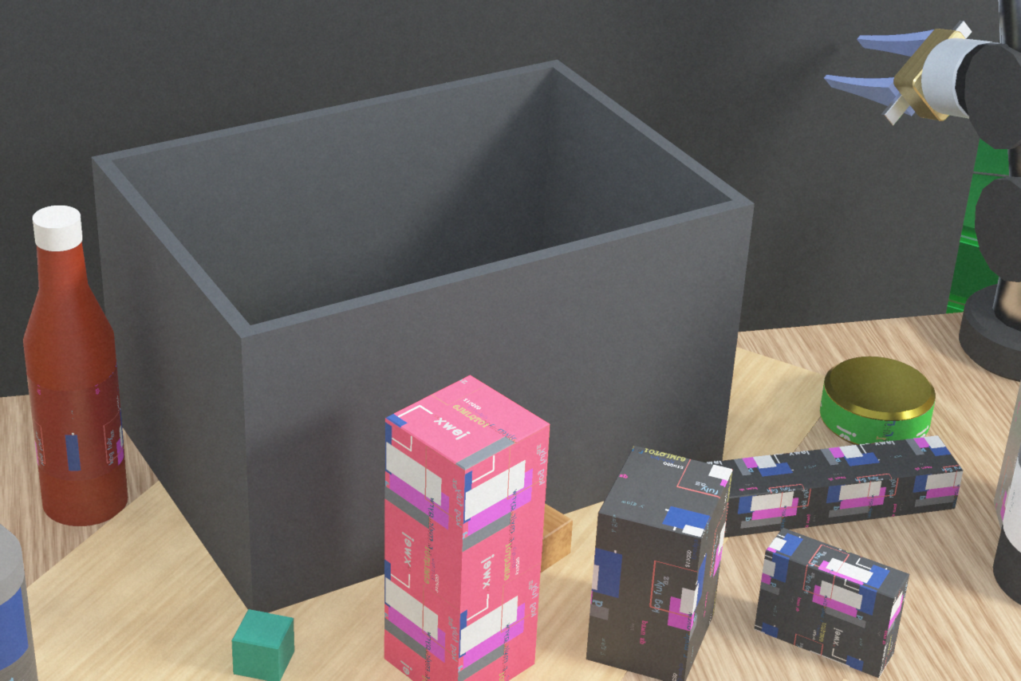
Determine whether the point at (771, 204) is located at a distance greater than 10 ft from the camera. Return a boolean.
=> False
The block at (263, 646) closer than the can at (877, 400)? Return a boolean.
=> True
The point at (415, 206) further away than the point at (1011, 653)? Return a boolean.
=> True
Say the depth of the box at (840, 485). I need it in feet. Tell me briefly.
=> Roughly 4.4 ft.
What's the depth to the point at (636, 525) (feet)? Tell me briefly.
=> Estimated at 3.8 ft.
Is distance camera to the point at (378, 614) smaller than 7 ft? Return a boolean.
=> True
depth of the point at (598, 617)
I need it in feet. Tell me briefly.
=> 4.0 ft, roughly.
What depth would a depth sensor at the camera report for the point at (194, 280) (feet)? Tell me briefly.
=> 3.9 ft.
